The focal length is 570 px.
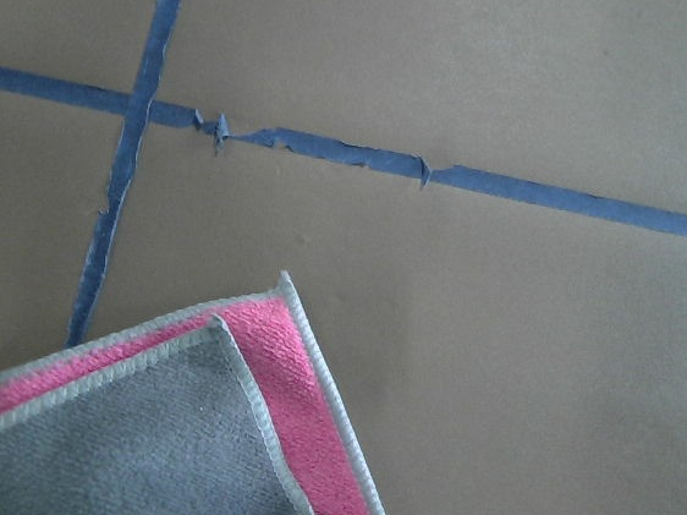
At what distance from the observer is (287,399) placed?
0.761 feet

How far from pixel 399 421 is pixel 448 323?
46mm

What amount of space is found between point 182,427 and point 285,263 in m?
0.077

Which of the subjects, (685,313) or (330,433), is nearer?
(330,433)

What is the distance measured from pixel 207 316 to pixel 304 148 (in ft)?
0.274

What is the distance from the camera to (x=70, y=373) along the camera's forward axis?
0.222m

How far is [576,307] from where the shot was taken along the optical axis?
25.1cm

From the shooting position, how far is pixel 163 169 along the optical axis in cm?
24.2

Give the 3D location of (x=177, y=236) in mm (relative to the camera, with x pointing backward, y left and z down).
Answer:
(-238, 70, -9)

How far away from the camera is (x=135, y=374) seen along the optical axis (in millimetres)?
222

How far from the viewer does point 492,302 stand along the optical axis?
248 millimetres

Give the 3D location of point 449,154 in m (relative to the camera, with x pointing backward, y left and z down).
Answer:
(-0.256, -0.047, -0.046)

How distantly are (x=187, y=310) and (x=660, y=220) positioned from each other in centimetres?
21.4

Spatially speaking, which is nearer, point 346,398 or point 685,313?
point 346,398

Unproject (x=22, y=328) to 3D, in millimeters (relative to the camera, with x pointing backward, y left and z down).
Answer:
(-225, 128, 28)

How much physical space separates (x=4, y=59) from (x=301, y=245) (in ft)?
0.501

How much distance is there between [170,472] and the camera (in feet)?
0.715

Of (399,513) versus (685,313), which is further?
(685,313)

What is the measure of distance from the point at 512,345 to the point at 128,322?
16.1cm

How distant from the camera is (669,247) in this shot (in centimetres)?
26.0

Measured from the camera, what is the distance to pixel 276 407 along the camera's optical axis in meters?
0.232
